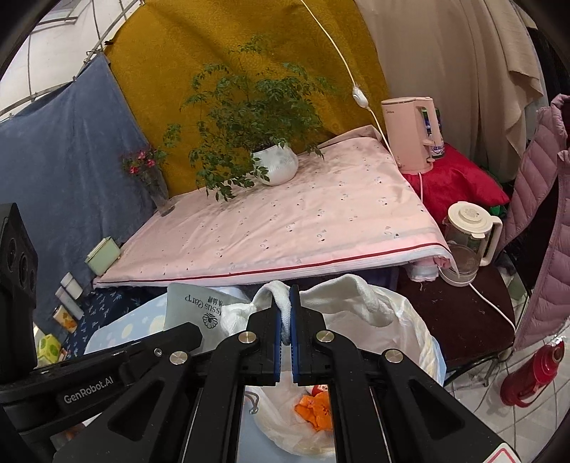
Give the depth of the pink bench seen at 303,221 relative to the camera. In m, please.
0.503
Give the depth of the plant seen at 249,118 relative to the camera. In m, please.
0.599
Give the depth of the point at 267,57 relative to the camera. In m, please.
0.598
